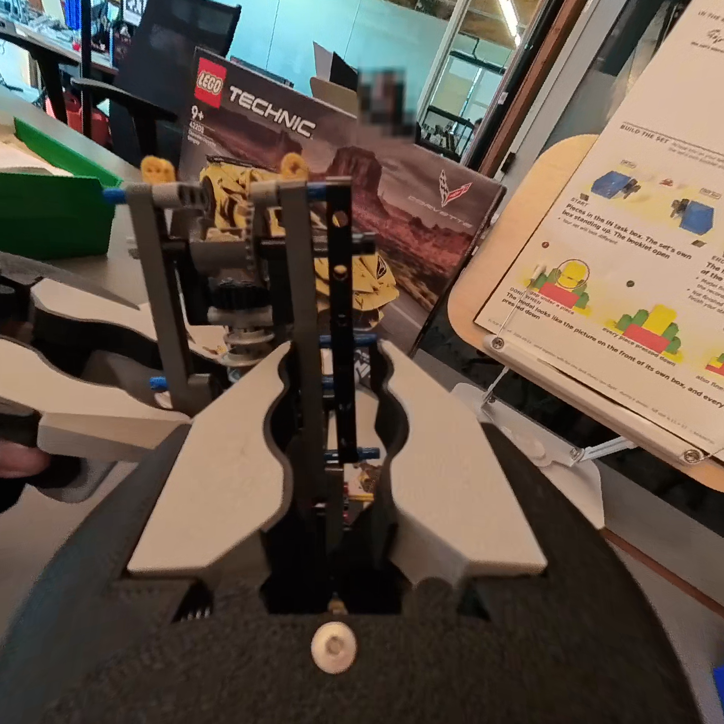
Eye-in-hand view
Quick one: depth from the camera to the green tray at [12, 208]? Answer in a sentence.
That's 0.39m.

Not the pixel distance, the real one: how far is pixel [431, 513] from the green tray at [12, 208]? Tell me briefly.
approx 0.53m

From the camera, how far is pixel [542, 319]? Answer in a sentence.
It's roughly 0.41m from the lens.

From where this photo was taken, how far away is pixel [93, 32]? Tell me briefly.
Roughly 3.13m.

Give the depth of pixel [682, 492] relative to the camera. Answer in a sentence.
I'd estimate 2.05m.

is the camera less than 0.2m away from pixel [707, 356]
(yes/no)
no

